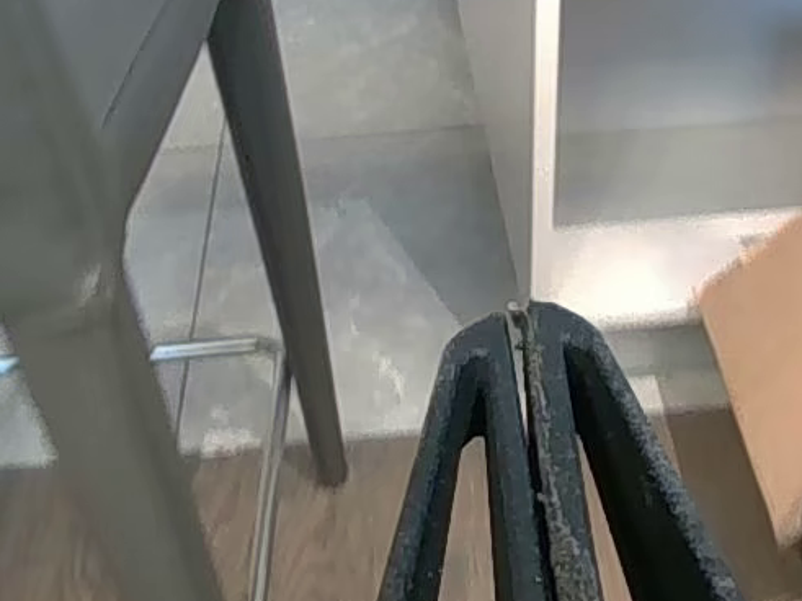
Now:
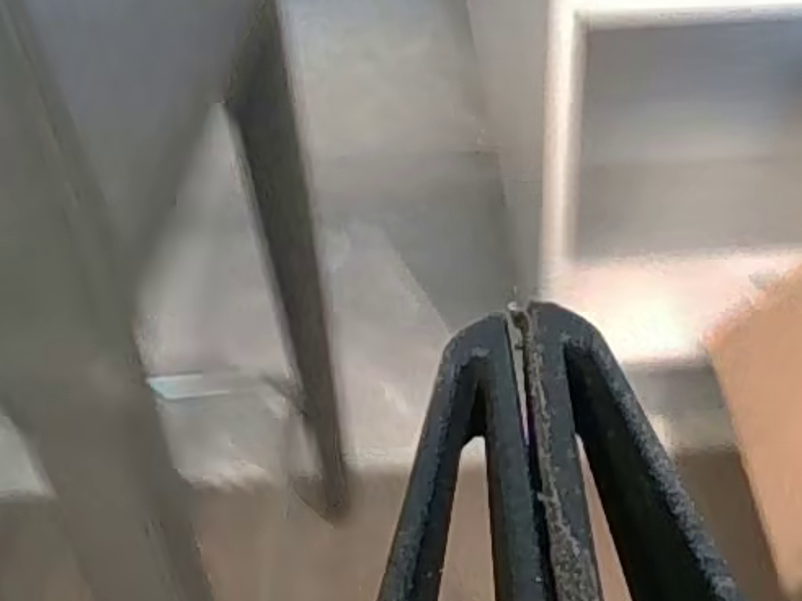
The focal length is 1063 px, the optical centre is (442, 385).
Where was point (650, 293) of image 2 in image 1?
[638, 254]
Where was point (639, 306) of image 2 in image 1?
[626, 266]
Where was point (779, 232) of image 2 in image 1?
[768, 197]
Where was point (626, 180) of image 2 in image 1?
[612, 145]
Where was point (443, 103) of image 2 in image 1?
[430, 79]
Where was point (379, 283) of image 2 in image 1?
[369, 255]
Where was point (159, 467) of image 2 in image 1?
[147, 383]
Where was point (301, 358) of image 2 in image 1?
[293, 333]
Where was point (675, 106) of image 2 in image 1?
[661, 73]
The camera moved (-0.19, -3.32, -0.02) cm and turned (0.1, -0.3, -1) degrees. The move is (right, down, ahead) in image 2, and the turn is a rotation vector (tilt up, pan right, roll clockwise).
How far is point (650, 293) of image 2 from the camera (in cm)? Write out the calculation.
Same point in image 1: (638, 254)
Lens distortion: small
Without the rotation = (638, 254) rotated by (-0.1, 0.3, 1) degrees = (646, 259)
Disparity in y = 259 - 293 = -34 px
Pixels from centre = 259 - 385 = -126 px
Depth = (focal length * move down - pixels from centre * move ahead) / disparity = (1063 * (-3.32) - (-126) * (-0.02)) / (-34) = (-3529.16 - 2.52) / (-34) = -3531.68 / (-34) = 103.9 cm
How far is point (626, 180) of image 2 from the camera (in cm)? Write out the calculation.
Same point in image 1: (612, 145)
Lens distortion: small
Without the rotation = (612, 145) rotated by (-0.1, 0.3, 1) degrees = (622, 150)
Disparity in y = 150 - 180 = -30 px
Pixels from centre = 150 - 385 = -235 px
Depth = (focal length * move down - pixels from centre * move ahead) / disparity = (1063 * (-3.32) - (-235) * (-0.02)) / (-30) = (-3529.16 - 4.7) / (-30) = -3533.86 / (-30) = 117.8 cm
